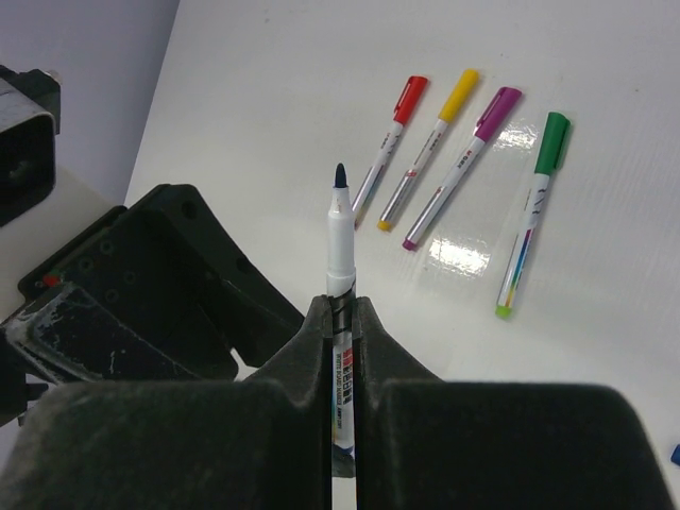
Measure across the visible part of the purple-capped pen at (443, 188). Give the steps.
True size ≈ 13.9 cm
Opposite edges: (403, 247), (513, 88)
Size in pixels = √((513 - 403)² + (247 - 88)²) = 193 px
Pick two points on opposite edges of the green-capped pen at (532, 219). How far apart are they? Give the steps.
True size ≈ 14.0 cm
Opposite edges: (506, 317), (561, 114)
Size in pixels = √((561 - 506)² + (317 - 114)²) = 210 px
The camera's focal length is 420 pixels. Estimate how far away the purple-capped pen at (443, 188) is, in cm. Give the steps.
Distance from the camera = focal length × true size / size in pixels = 420 × 13.9 / 193 = 30.2 cm
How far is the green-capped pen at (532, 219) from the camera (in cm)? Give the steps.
Distance from the camera = focal length × true size / size in pixels = 420 × 14.0 / 210 = 28.0 cm
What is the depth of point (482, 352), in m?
0.296
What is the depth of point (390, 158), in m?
0.362
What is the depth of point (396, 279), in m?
0.345
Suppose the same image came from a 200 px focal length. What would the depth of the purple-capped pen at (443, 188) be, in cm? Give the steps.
Distance from the camera = focal length × true size / size in pixels = 200 × 13.9 / 193 = 14.4 cm
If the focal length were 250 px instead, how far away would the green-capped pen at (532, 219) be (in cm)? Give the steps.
Distance from the camera = focal length × true size / size in pixels = 250 × 14.0 / 210 = 16.7 cm
